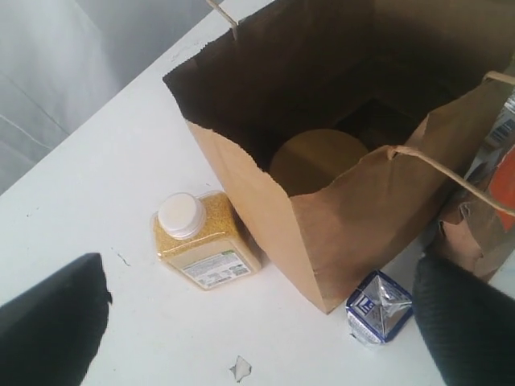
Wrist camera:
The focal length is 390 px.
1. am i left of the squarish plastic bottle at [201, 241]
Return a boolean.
false
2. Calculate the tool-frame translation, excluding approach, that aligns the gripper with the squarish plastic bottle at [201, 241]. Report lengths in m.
left 0.053 m, then down 0.119 m
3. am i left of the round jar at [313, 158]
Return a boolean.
true
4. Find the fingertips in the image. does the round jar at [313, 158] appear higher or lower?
higher
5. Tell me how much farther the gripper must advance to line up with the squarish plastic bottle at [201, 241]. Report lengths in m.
approx. 0.229 m
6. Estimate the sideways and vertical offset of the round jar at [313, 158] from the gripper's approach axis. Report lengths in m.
right 0.050 m, then down 0.039 m
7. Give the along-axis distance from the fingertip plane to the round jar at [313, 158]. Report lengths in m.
approx. 0.238 m
